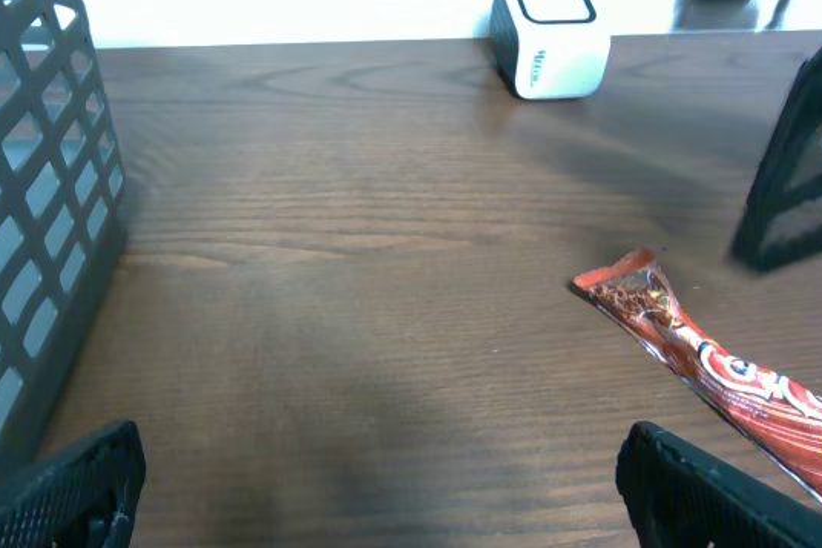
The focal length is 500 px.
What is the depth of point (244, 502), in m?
0.212
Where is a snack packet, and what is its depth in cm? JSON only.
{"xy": [805, 430], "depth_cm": 22.8}
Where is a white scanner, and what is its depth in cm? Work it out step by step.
Position in the image: (549, 36)
Opposite edges: (494, 47), (609, 47)
Size in pixels = 609 - 494 = 115 px
Real size ≈ 10.8 cm
Distance from the camera = focal length × real size / size in pixels = 500 × 10.8 / 115 = 47.0 cm
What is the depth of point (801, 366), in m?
0.270
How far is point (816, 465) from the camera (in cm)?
22.2
